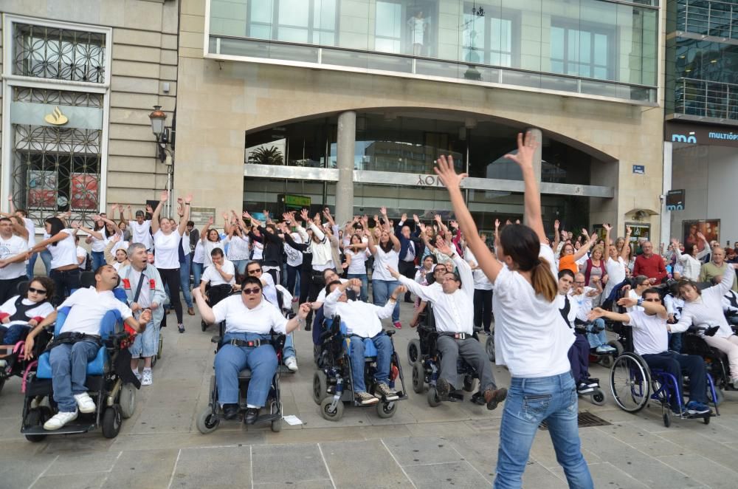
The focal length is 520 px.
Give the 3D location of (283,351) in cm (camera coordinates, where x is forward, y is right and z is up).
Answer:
(675, -110, -137)

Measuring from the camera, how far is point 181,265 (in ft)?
35.1

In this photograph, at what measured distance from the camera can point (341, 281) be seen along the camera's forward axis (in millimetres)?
6066

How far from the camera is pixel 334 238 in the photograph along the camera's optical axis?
10.7 metres

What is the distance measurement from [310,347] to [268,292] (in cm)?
191

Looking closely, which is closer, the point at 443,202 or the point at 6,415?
the point at 6,415

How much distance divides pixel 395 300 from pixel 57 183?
13.1m

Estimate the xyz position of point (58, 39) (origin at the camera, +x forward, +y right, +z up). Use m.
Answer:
(15.13, -8.95, 5.91)

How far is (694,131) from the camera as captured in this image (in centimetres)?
2058

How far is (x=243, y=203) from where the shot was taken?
18.3 metres

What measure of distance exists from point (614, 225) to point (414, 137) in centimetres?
847

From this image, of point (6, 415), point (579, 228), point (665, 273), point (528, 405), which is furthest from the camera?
point (579, 228)

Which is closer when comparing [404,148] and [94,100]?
[94,100]

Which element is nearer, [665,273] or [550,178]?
[665,273]

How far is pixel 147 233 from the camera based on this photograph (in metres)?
10.6

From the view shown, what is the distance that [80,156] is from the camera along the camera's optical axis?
606 inches

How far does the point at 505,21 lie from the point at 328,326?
1583cm

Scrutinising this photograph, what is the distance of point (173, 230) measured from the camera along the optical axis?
9039 mm

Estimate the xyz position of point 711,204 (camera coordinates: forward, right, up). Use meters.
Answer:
(22.62, 14.78, 1.73)

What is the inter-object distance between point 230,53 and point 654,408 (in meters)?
14.7

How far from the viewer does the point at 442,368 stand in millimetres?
5582

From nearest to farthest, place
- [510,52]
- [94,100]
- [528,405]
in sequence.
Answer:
[528,405], [94,100], [510,52]

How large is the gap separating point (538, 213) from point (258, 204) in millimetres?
16299
